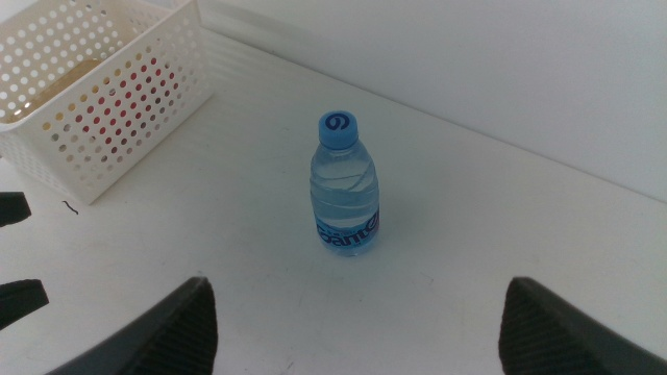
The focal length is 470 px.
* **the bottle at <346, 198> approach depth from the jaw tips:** 11.1 inches
